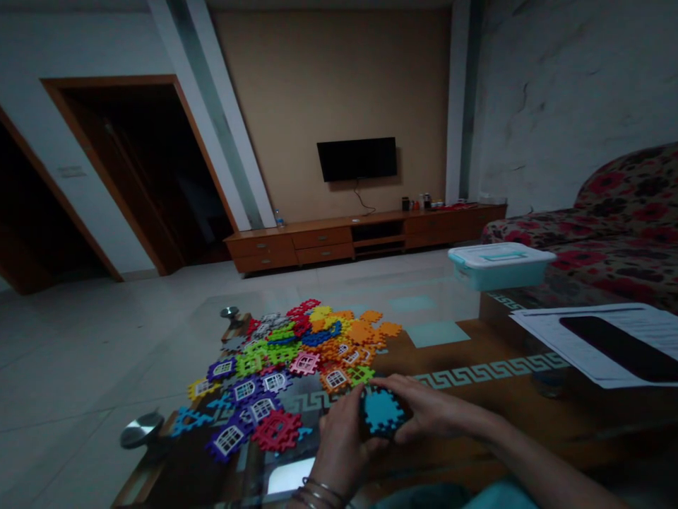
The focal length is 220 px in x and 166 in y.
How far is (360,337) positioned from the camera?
1.666ft

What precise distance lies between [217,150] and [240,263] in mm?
1222

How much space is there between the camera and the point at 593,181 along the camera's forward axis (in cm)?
128.0

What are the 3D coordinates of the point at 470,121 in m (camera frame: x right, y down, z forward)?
(1.260, -1.691, 2.060)

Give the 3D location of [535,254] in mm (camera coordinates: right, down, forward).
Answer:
(583, 2, 642)

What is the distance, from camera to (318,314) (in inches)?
24.84

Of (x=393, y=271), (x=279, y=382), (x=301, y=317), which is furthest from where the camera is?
(x=393, y=271)

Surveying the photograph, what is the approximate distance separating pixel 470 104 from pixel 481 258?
7.874ft

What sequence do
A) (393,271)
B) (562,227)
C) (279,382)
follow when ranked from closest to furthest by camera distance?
(279,382) → (562,227) → (393,271)

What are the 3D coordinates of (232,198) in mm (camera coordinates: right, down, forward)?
(-964, -668, 2041)

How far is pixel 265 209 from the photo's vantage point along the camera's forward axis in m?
2.17

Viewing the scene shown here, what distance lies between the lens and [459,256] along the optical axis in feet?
2.25

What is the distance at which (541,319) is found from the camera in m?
0.51

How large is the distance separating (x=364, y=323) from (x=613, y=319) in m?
0.56

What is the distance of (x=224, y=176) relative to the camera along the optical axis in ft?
6.35

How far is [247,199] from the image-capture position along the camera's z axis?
2097 mm

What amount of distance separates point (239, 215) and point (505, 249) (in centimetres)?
208.9

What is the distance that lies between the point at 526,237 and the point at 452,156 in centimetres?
179.1

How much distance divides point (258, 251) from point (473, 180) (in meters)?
2.46

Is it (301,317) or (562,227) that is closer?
(301,317)

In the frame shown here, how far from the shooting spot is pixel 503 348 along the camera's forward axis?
0.78 meters

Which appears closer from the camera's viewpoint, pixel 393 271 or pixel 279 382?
pixel 279 382
